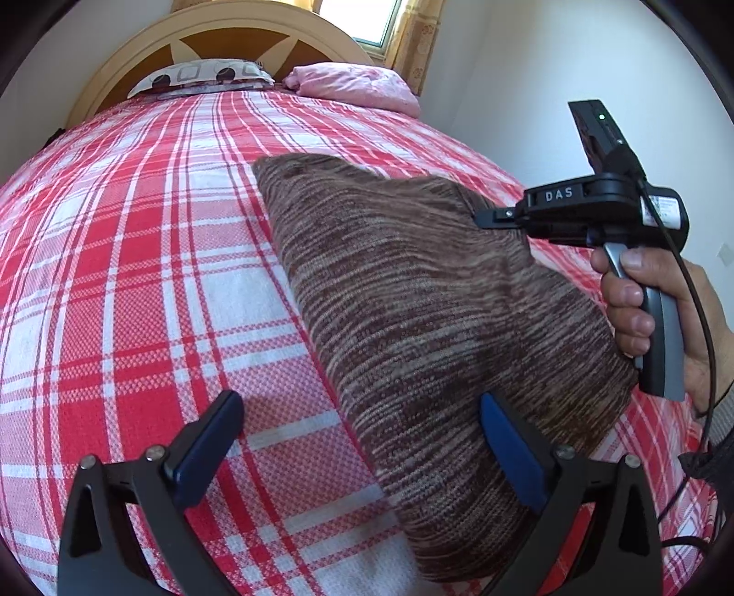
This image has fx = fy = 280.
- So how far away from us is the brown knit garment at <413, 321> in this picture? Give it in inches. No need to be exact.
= 5
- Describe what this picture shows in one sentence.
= A hand holds a black and grey gripper device that is pinching a brown striped knit cloth item over a bed with a red-and-white plaid cover, with pillows and a curved headboard behind and another gripper's blue-padded fingers in the foreground.
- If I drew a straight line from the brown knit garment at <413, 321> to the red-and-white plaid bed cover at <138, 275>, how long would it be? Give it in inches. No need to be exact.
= 7
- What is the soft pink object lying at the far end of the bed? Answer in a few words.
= A pillow
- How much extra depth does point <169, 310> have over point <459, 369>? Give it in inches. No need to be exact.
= 1
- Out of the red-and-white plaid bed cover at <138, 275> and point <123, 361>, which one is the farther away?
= red-and-white plaid bed cover at <138, 275>
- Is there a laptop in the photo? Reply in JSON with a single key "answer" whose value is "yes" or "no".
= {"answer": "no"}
